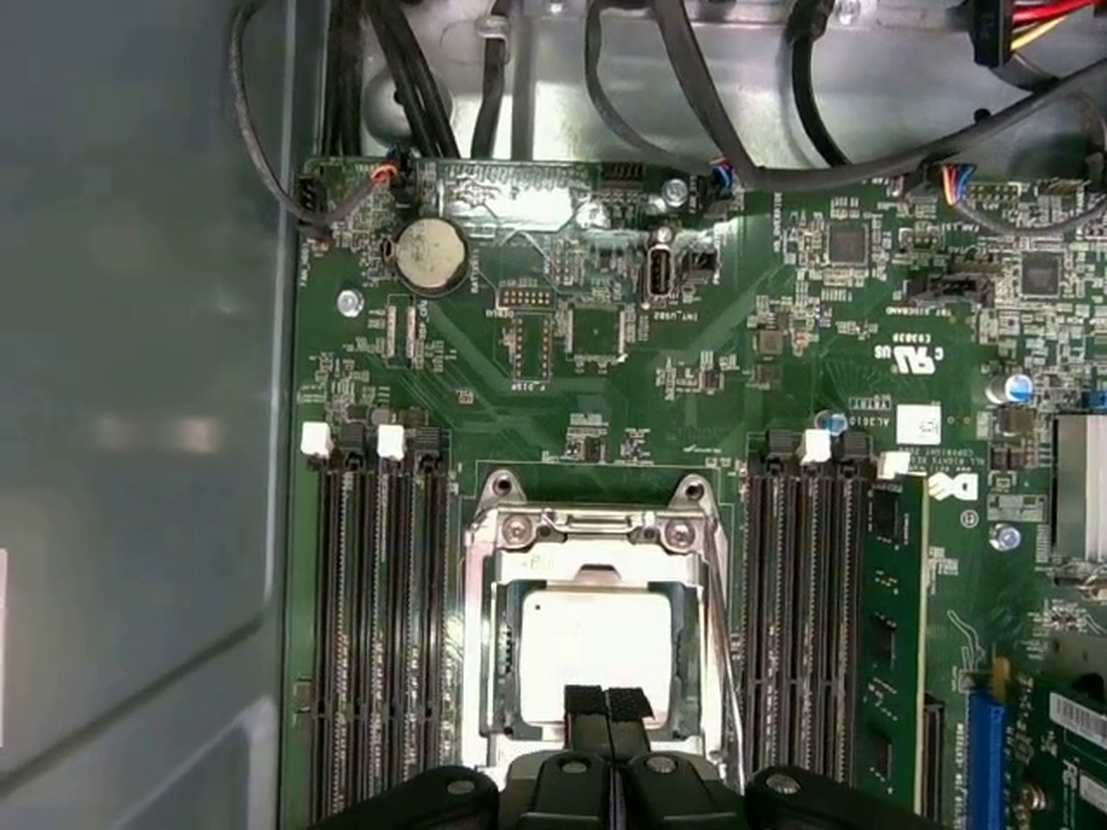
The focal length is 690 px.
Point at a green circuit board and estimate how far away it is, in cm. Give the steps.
Location: (855, 303)
Edges: (292, 494), (1051, 496)
Span in pixels = sqrt((1051 - 292)^2 + (496 - 494)^2) = 759 px
Actual span: about 22.3 cm
Distance from the camera = focal length * actual span / span in pixels = 690 * 22.3 / 759 = 20.3 cm
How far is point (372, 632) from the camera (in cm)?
19.7
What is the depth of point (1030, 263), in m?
0.201
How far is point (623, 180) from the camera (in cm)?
19.8
